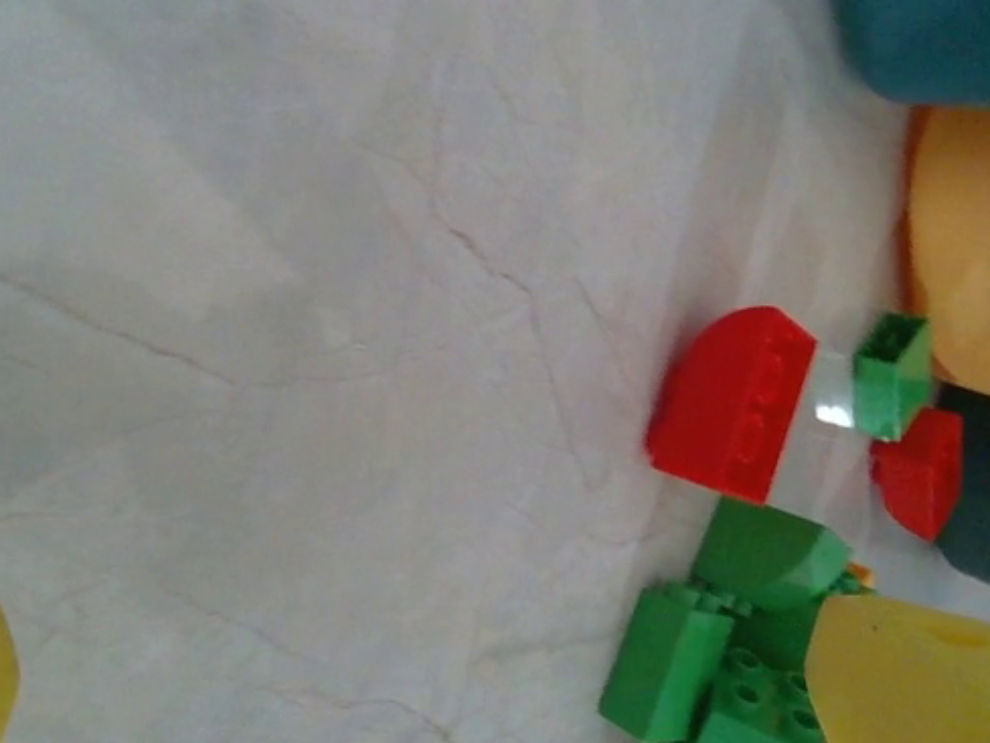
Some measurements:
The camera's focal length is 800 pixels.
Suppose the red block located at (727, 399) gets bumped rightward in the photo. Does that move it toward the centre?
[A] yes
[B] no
B
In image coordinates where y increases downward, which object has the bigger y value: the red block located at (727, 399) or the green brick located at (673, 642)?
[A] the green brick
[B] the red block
A
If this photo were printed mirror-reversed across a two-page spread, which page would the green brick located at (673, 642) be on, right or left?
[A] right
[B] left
B
